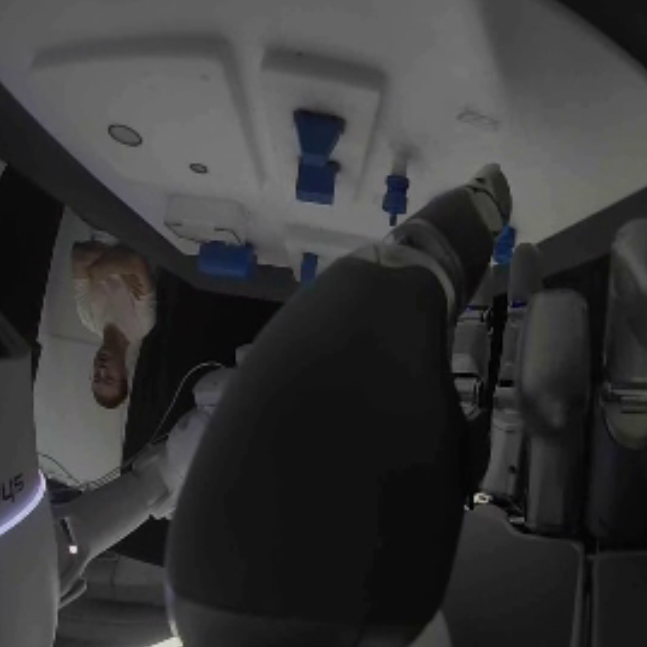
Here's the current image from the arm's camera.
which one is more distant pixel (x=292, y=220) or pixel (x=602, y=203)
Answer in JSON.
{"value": "pixel (x=292, y=220)"}
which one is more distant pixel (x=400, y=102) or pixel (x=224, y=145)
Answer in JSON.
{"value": "pixel (x=224, y=145)"}
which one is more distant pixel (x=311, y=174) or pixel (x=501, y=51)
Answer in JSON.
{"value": "pixel (x=311, y=174)"}
